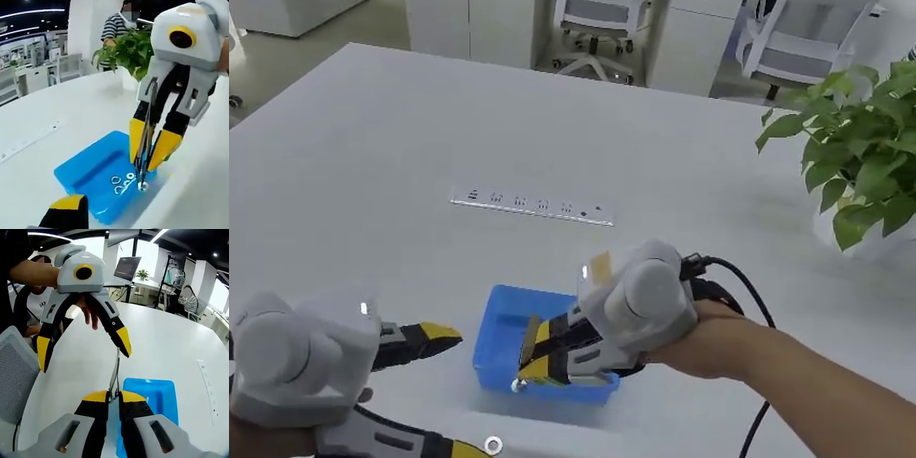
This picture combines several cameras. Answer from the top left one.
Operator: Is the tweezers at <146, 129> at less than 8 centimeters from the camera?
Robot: no
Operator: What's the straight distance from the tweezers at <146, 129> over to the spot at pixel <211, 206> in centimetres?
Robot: 18.7 centimeters
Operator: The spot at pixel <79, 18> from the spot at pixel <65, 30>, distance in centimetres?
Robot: 228.6 centimeters
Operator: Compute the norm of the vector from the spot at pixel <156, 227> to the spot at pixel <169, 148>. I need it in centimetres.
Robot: 14.0 centimeters
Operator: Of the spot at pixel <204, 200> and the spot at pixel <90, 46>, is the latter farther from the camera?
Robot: yes
